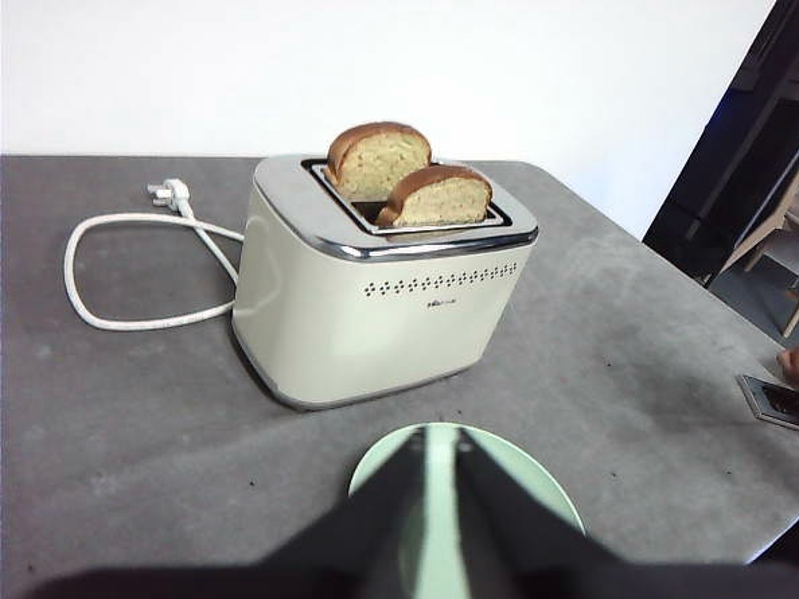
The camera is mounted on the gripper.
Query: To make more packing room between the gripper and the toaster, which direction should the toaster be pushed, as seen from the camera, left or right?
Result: left
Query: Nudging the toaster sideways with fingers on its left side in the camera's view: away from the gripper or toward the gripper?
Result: toward the gripper
